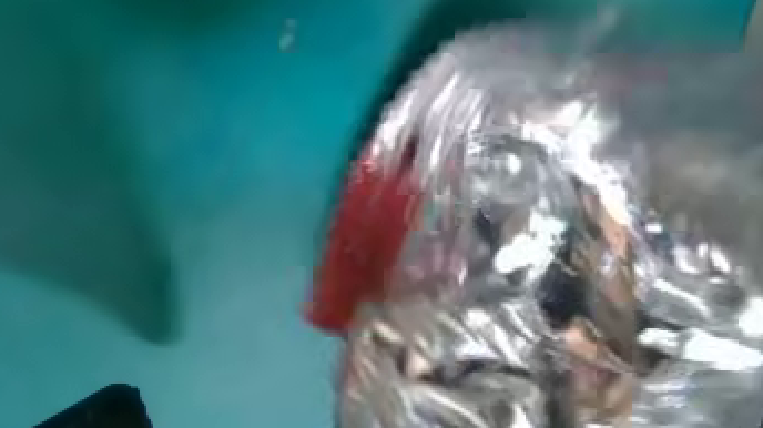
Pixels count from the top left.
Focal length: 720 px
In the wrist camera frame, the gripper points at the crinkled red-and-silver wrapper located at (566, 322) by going up.
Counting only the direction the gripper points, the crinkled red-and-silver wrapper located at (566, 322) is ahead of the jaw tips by 0.6 centimetres.
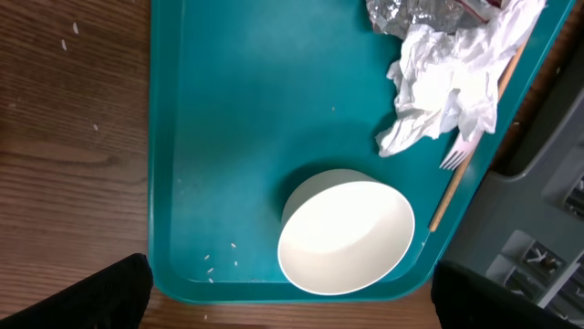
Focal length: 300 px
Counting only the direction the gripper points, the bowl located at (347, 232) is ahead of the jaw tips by 17.0 centimetres.
